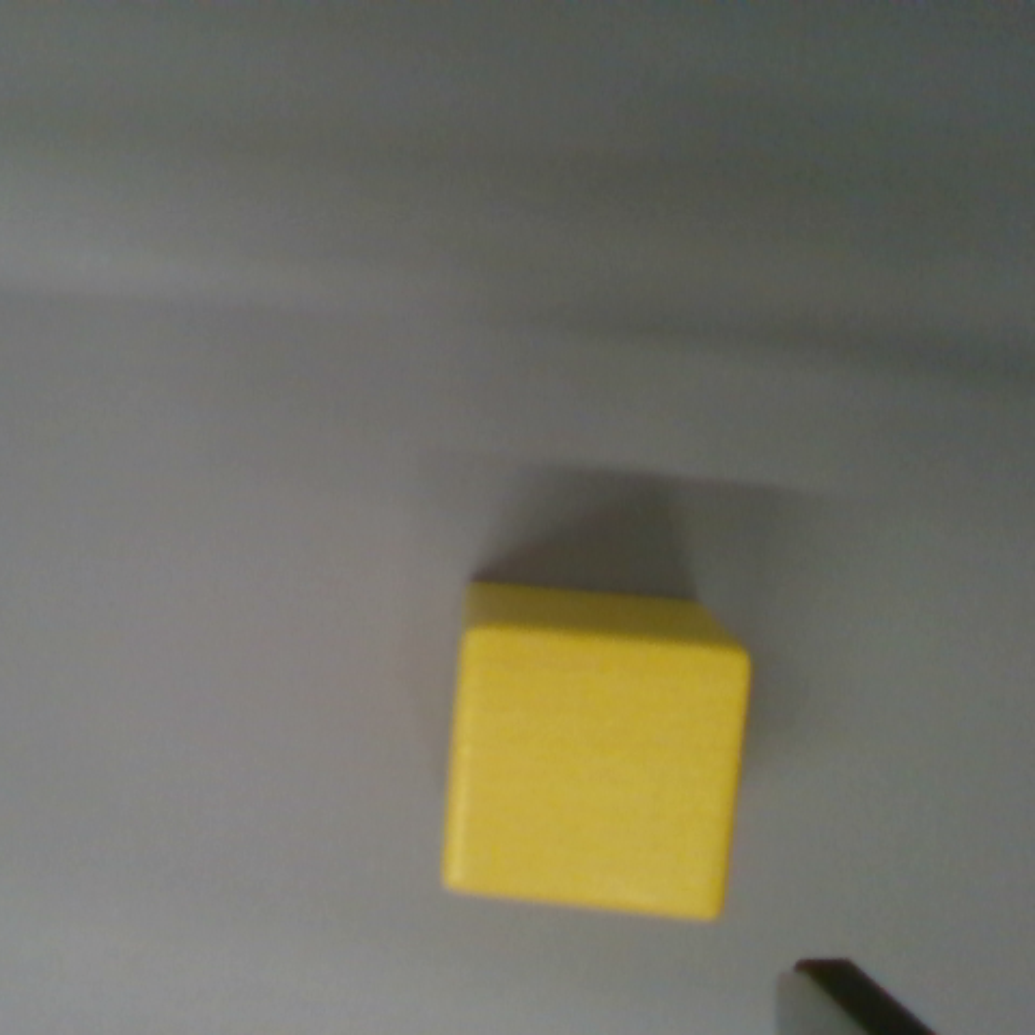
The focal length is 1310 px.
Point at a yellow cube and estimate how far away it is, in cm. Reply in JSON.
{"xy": [600, 701], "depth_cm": 20.5}
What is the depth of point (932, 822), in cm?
24.5
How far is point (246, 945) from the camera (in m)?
0.257
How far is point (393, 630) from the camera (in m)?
0.247
